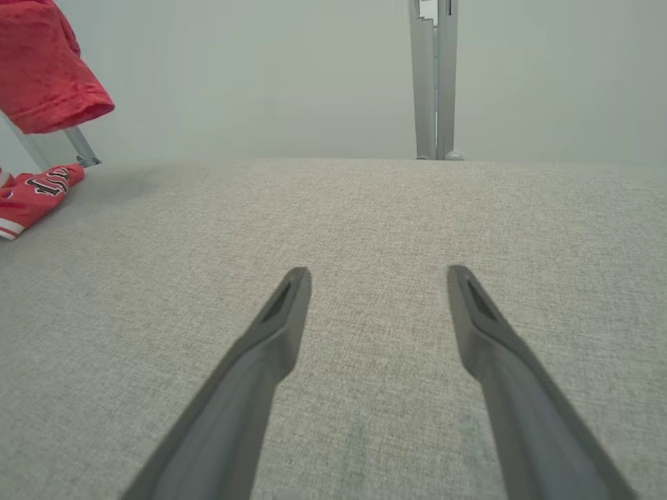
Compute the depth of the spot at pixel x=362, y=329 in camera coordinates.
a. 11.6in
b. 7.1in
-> b
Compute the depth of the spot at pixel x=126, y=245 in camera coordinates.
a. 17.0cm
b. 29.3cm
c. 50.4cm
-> b
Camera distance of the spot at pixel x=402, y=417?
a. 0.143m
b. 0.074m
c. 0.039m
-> a
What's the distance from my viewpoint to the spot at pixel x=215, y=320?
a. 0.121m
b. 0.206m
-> b
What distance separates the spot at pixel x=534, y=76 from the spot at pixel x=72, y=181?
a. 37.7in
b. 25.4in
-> b
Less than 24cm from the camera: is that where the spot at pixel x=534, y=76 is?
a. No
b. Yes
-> a
